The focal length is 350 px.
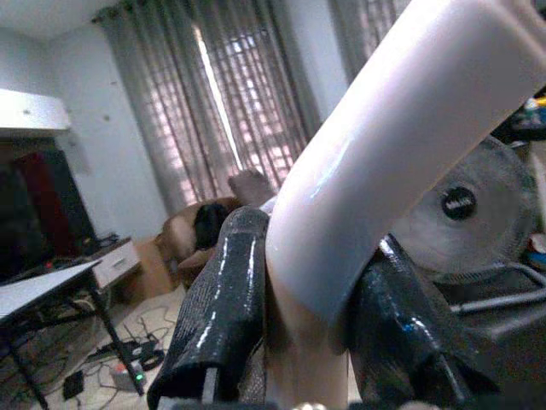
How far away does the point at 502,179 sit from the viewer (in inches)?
37.71

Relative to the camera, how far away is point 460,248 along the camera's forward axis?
97.6 centimetres

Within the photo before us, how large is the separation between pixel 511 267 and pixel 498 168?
1.142 ft

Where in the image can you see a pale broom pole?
(385, 153)

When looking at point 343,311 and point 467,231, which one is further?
point 467,231

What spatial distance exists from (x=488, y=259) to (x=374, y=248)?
3.617ft

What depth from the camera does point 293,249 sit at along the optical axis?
6.6cm

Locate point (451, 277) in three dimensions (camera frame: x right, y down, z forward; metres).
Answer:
(0.531, 0.226, 1.019)

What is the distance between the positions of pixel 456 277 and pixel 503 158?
1.195 feet

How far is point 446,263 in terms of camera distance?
3.267 ft

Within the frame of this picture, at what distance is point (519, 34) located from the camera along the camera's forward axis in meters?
0.08

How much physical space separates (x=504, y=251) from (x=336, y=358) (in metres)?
1.12

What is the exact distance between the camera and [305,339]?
70mm

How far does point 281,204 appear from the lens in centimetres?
7.2

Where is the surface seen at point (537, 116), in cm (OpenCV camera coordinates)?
(92.3, -29.4, 119.4)

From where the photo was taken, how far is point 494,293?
990 mm

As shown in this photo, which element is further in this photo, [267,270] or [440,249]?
[440,249]
